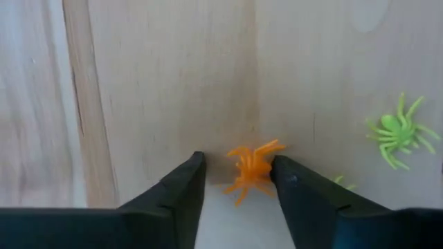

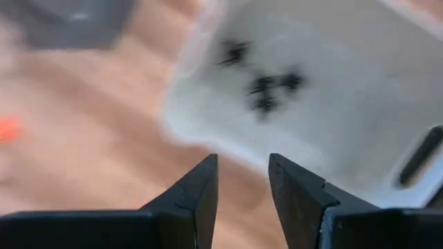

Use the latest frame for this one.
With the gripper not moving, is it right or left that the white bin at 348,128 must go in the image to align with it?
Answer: left
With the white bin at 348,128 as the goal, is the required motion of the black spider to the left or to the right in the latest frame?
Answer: right
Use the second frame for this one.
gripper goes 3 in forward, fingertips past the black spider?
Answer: no
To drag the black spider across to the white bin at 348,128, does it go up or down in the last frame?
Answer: down
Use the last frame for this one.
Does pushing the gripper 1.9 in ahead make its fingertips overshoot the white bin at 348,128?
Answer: no
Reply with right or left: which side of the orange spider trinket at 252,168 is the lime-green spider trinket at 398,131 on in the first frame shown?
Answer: right
